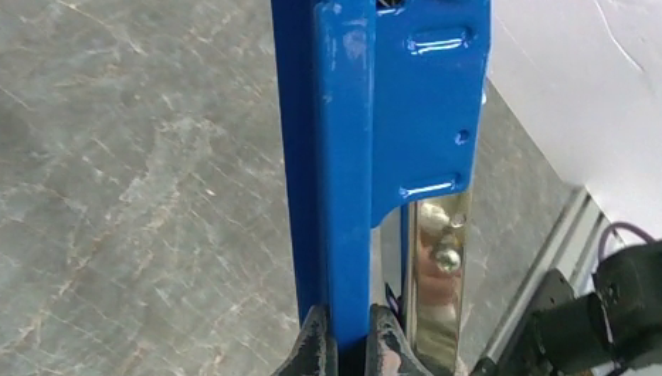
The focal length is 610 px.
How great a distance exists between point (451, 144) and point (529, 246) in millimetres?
552

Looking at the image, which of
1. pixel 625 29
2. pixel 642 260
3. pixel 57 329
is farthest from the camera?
pixel 625 29

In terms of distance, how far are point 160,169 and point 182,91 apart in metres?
0.068

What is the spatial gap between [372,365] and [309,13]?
5.7 centimetres

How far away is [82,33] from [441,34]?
350 millimetres

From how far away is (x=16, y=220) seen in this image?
310 mm

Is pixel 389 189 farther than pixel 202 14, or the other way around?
pixel 202 14

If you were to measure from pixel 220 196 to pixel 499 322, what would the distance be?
0.280m

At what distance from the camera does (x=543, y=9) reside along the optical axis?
0.727 m

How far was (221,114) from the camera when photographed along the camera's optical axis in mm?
435

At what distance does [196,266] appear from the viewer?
0.362m

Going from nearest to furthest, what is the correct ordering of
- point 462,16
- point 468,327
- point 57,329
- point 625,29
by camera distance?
point 462,16 → point 57,329 → point 468,327 → point 625,29

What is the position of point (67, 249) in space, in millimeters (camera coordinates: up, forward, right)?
(-32, 318, -134)

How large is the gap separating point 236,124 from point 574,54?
0.471m

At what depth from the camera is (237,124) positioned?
1.445 feet

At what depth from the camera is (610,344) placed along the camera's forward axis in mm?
474

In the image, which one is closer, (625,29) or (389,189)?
(389,189)

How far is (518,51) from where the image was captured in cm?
75.9

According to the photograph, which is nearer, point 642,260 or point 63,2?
point 63,2

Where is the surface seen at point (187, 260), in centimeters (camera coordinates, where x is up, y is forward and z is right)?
(-4.3, 36.0, -8.3)

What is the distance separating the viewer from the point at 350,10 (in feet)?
0.270

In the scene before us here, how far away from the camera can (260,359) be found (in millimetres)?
357

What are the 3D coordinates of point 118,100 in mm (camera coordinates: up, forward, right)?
(53, 386, -129)
